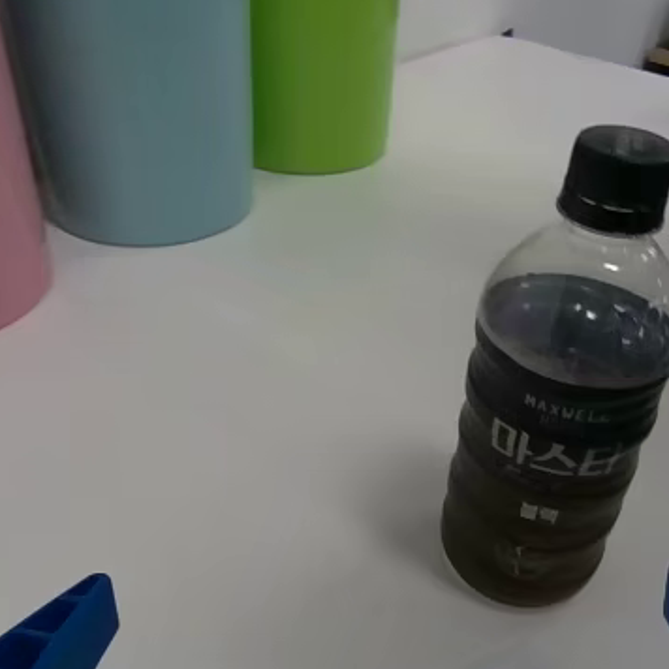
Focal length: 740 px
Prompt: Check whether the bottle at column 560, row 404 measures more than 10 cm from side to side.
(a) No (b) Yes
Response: (a)

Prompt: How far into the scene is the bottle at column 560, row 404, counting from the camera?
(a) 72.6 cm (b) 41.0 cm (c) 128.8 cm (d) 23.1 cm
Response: (d)

